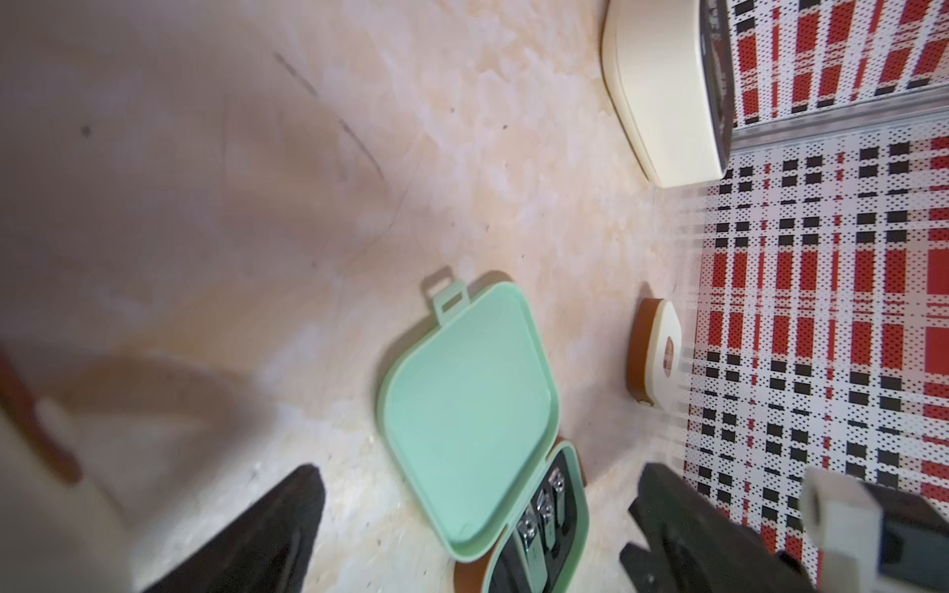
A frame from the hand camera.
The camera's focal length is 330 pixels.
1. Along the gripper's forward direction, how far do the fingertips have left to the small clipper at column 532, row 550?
5.1 cm
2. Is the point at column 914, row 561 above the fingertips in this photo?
no
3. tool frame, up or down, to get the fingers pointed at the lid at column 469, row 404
down
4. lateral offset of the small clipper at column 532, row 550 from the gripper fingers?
3.3 cm right
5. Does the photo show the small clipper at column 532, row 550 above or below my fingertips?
below
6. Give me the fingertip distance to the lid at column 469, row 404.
7.5 cm
